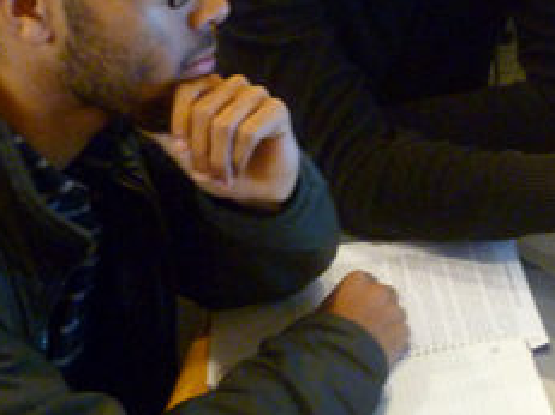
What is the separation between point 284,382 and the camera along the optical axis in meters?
1.06

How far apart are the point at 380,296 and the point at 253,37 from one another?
0.42 m

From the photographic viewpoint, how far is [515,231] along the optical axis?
126cm

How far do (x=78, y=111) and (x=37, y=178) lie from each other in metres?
0.10

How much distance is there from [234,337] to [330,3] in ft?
1.73

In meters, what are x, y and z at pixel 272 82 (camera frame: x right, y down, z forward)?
(-0.01, -0.15, 1.45)

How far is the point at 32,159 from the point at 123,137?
190 millimetres

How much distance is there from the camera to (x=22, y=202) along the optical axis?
1091 mm

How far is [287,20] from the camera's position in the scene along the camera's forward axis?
1.45m

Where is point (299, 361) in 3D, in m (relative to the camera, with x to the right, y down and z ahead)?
(0.02, 0.13, 1.07)

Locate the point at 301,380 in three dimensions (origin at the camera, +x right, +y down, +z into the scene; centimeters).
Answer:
(2, 14, 105)

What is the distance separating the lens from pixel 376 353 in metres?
1.10

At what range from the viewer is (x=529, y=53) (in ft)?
5.19

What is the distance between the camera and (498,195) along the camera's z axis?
126 centimetres

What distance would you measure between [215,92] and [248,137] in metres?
0.06

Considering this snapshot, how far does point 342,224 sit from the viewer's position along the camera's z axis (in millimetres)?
1387

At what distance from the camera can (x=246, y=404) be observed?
3.42 ft

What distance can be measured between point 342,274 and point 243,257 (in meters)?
0.12
